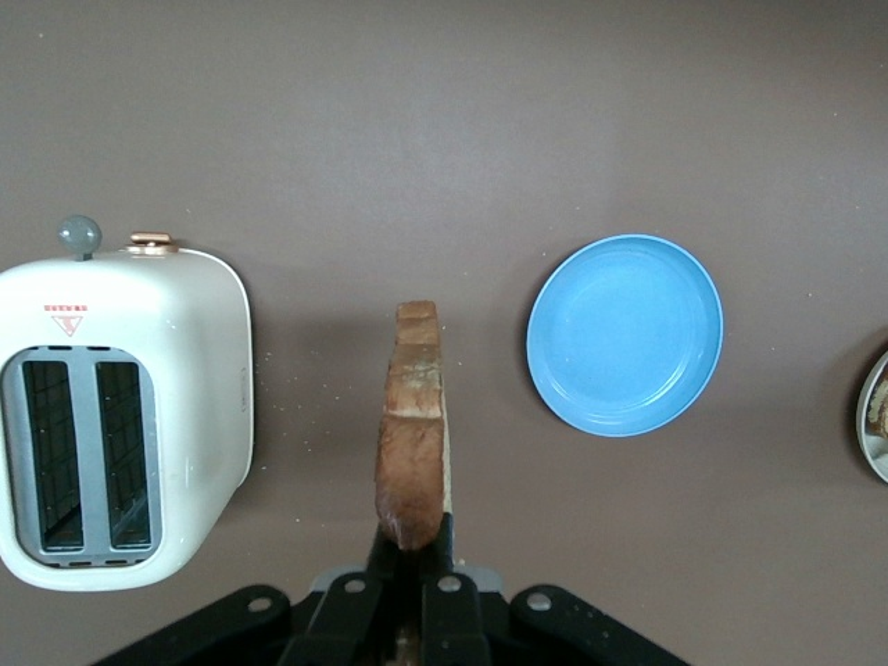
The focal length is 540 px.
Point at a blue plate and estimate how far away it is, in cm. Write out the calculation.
Pixel: (626, 336)
Edge pixels: (625, 235), (625, 436)
Span in the image = 436 - 235 = 201 px
Actual span ≈ 19.9 cm
Depth = focal length × actual span / span in the image = 540 × 19.9 / 201 = 53.5 cm
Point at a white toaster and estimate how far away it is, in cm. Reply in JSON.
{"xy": [120, 415], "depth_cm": 35.6}
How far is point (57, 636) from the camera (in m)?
0.531
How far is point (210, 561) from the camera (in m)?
0.534
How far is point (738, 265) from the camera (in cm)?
54.1
